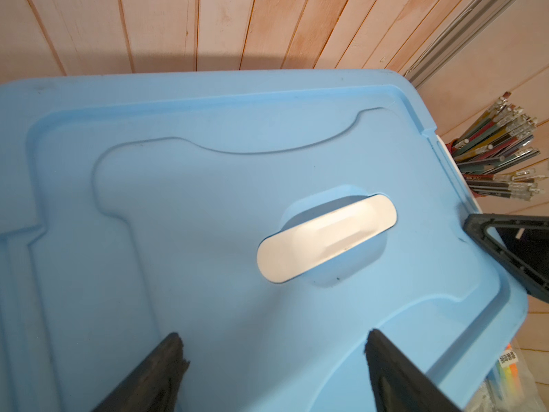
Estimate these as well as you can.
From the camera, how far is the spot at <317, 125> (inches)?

around 7.0 inches

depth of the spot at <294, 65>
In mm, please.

around 385 millimetres

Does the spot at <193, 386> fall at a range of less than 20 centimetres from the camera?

yes

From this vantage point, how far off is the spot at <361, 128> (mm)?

around 199 millimetres

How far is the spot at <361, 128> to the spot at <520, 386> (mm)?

around 523 millimetres

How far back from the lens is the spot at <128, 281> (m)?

around 0.100 metres

